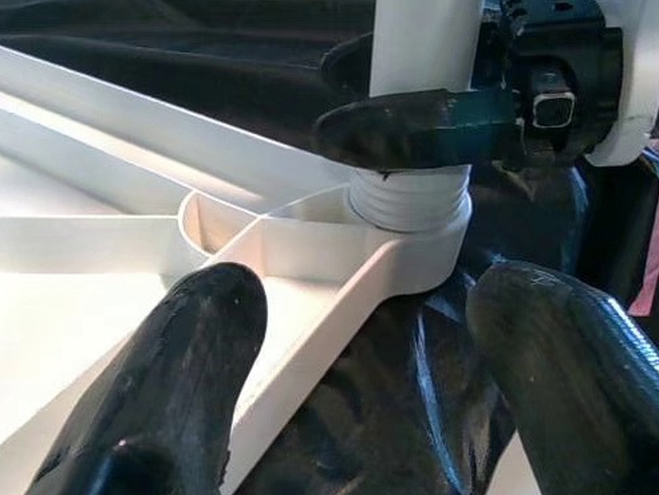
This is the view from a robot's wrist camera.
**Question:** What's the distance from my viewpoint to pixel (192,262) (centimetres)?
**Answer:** 22.2

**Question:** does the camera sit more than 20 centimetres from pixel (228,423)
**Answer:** No.

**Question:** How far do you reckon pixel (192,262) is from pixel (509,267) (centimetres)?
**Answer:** 15.6

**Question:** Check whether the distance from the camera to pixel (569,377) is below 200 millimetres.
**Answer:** Yes.

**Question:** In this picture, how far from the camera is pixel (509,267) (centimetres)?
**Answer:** 9.2

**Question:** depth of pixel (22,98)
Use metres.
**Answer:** 0.331

